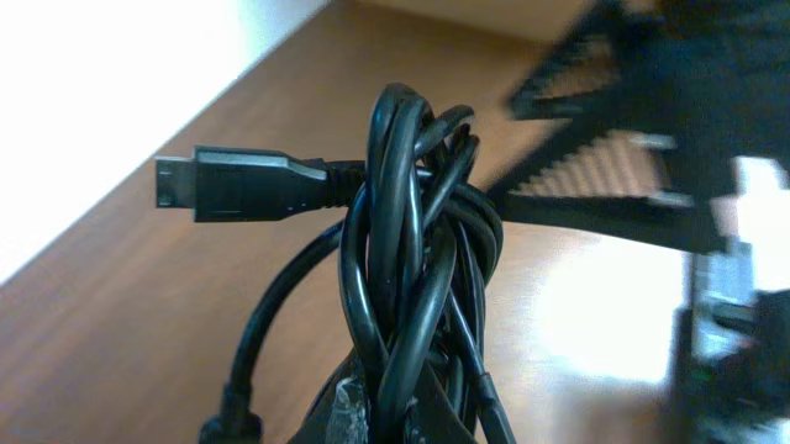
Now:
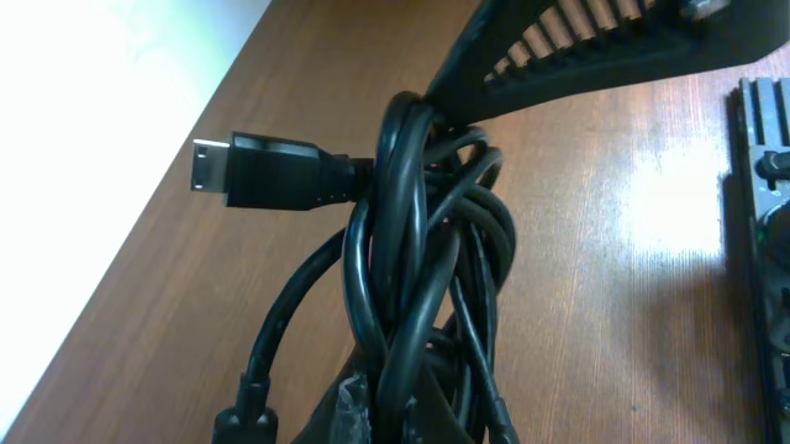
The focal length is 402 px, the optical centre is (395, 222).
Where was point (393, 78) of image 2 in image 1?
hidden
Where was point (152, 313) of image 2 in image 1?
[88, 300]
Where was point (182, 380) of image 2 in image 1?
[99, 382]
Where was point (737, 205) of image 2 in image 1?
[684, 339]
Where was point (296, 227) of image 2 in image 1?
[269, 250]
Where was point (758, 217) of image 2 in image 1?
[701, 357]
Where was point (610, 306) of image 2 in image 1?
[556, 409]
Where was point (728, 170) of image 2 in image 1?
[681, 305]
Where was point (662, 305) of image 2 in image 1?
[603, 419]
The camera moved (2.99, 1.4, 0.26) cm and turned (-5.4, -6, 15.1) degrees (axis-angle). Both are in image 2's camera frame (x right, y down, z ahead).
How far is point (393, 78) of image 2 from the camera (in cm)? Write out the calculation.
Match in image 1: hidden, so can't triangulate
Estimated depth ≈ 60.4 cm
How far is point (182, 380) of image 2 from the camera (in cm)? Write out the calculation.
Match in image 1: (99, 382)
Lens distortion: small
Corrected for the turn = (99, 382) rotated by (5.4, 6, -15.1) degrees = (209, 390)
Parallax in x = 209 − 182 = 27 px
Pixels from centre = 209 − 395 = -186 px
Depth = (focal length × move right − pixels from centre × move ahead) ÷ parallax = (402 × 2.99 − (-186) × 0.26) ÷ 27 = (1201.98 − (-48.36)) ÷ 27 = 1250.34 ÷ 27 = 46.3 cm
